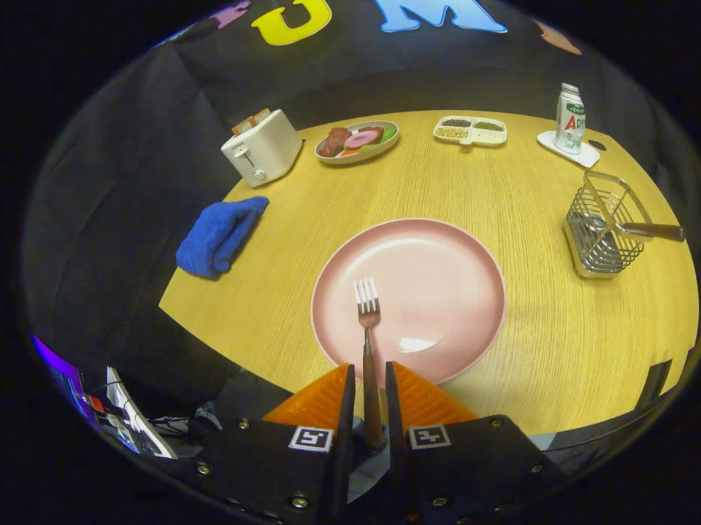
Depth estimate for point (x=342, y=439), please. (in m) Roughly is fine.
Around 0.07 m.
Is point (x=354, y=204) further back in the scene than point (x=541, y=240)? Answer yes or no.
Yes.
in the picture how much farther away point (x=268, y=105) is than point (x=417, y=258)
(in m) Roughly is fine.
Around 0.44 m.
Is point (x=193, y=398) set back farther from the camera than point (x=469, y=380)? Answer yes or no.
Yes.
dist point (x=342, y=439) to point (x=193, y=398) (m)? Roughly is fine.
Around 0.91 m.
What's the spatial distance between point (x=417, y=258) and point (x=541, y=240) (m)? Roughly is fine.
Around 0.17 m.
